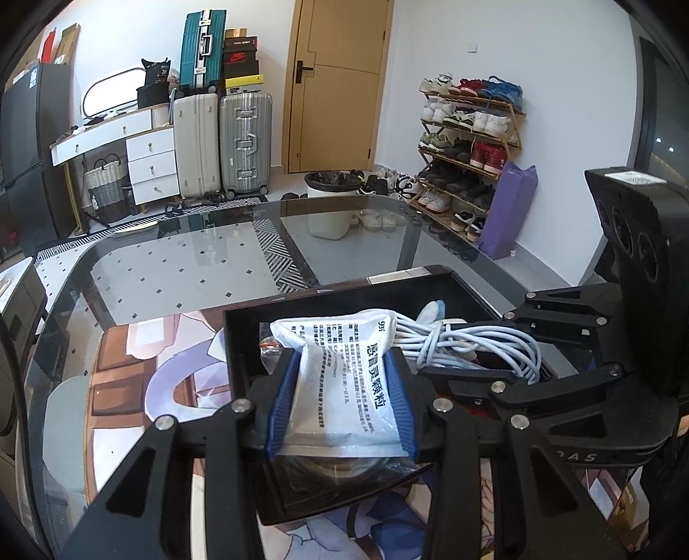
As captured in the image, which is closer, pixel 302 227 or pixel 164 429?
pixel 164 429

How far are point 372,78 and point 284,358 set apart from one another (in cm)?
264.7

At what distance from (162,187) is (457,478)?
193.1 centimetres

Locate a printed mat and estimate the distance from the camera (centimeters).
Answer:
[142,375], 16.7 centimeters

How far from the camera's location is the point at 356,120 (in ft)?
6.958

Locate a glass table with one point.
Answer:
(194, 267)

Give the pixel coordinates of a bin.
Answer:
(330, 191)

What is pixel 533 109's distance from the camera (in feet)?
3.094

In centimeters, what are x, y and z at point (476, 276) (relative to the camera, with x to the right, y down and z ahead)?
(19.9, -1.5, 36.0)

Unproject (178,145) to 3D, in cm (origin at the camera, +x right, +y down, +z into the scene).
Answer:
(-102.9, -88.0, 124.5)

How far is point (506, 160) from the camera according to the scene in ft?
3.622

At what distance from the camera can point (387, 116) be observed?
6.852 feet

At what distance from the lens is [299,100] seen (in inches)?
70.68

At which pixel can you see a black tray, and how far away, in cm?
(246, 345), 15.3 cm

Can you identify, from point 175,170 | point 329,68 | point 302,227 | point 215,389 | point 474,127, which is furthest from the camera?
point 329,68

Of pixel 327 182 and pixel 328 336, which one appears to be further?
pixel 327 182

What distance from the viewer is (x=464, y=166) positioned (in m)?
1.329

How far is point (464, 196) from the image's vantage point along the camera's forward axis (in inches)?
55.07

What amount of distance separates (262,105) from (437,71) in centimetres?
131.8

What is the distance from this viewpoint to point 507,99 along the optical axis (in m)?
0.908

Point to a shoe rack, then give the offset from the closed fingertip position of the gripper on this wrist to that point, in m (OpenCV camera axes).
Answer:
(465, 147), offset (0.756, -0.894, 1.211)

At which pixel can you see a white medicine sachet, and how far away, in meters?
[340,379], 0.113 meters

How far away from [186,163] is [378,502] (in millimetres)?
1845
